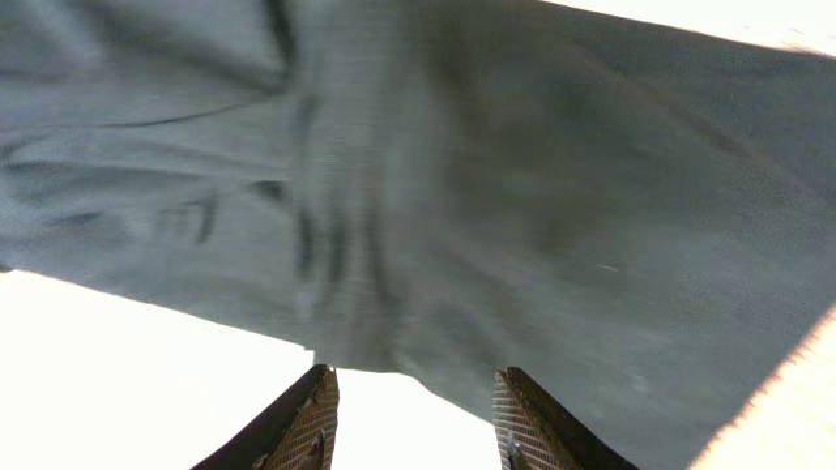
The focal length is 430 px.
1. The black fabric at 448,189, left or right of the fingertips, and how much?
Right: 1.3 centimeters
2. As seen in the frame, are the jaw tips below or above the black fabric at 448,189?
Below
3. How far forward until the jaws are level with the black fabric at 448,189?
9.2 centimeters
